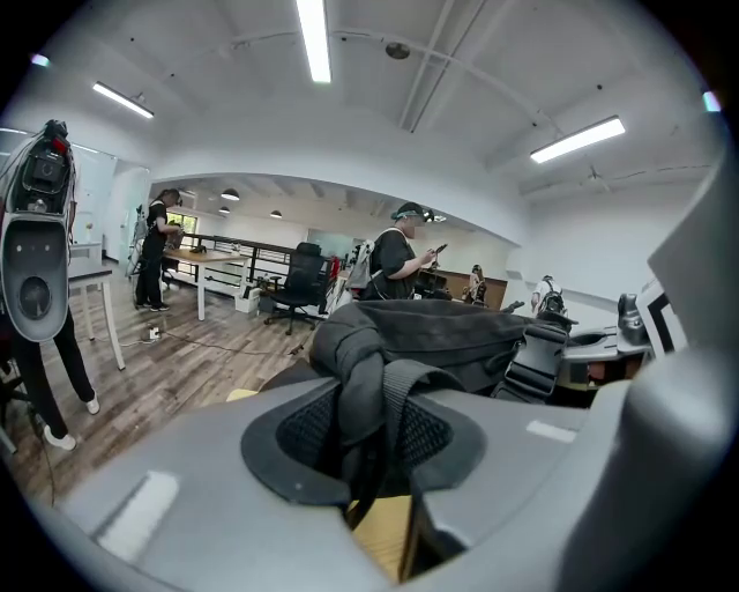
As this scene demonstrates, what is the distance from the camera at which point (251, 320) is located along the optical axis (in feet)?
6.960

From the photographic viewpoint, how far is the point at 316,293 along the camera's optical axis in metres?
2.406

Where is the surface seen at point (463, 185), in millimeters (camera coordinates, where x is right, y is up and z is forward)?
(1736, 1917, 2562)

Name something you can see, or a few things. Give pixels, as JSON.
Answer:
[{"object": "backpack", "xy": [443, 337]}]

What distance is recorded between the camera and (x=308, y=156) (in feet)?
7.600

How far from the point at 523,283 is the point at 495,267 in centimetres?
99.6

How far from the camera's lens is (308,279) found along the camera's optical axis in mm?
2393

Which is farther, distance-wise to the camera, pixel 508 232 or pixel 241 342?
pixel 508 232

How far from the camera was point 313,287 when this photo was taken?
7.832 ft

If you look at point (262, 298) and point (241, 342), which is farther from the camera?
point (262, 298)

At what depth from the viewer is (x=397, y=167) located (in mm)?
2453

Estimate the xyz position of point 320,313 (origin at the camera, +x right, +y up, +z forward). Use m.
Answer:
(-0.750, -0.338, 2.821)

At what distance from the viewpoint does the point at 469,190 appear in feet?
8.462

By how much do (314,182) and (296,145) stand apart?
0.762 meters

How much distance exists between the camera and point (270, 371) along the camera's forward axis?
136.9 cm

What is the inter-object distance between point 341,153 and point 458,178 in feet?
6.765

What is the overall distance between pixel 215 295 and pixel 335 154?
3138 millimetres

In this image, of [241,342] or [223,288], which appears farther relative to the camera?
[223,288]
